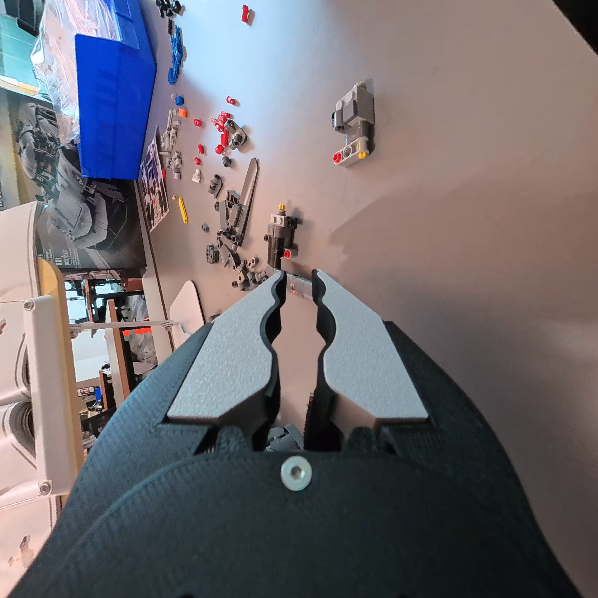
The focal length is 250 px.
The camera is separated from the grey table at column 453, row 226 by 12 cm.
Taking depth into account, the blue bin at column 113, row 106 and the grey table at column 453, row 226 are 59 cm apart.
From the lens, the blue bin at column 113, row 106 is about 44 cm away.
Along the depth axis, the point at column 69, row 486 lies beyond the point at column 269, row 411 by 18 cm.
From the lens, the point at column 328, row 408 is about 7 cm away.
The point at column 286, row 310 has a depth from the camera of 22 cm.
